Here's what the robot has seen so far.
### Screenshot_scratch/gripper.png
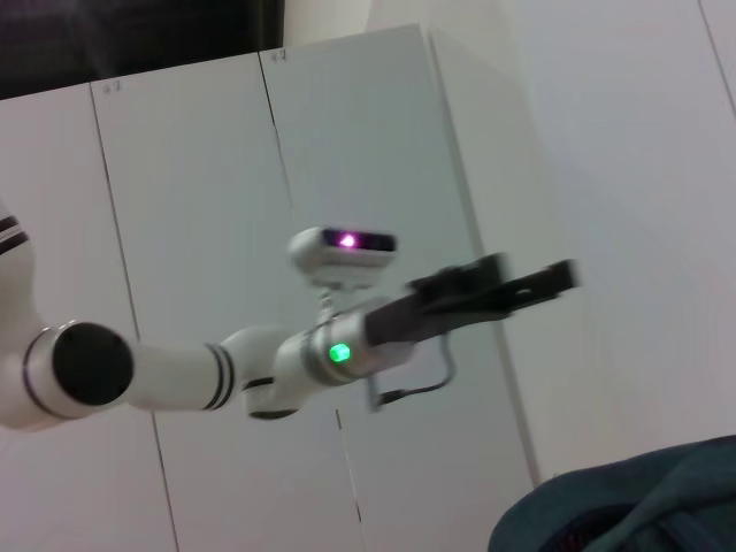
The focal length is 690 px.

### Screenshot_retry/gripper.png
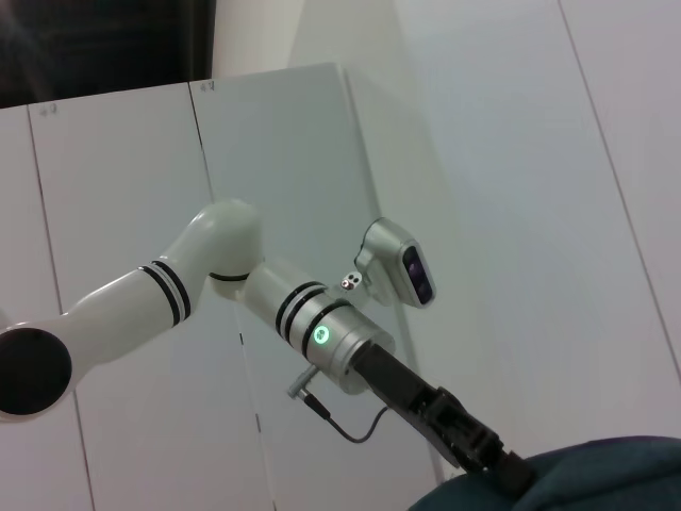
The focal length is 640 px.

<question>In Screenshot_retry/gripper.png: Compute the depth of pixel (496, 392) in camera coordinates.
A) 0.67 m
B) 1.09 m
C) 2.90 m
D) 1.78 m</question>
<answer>B</answer>
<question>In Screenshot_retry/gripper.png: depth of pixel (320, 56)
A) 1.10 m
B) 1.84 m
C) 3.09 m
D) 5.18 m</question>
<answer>B</answer>
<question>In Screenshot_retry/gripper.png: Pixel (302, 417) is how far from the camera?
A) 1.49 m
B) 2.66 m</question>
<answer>A</answer>
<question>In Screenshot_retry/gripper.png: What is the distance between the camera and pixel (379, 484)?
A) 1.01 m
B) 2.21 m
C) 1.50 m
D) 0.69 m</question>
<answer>C</answer>
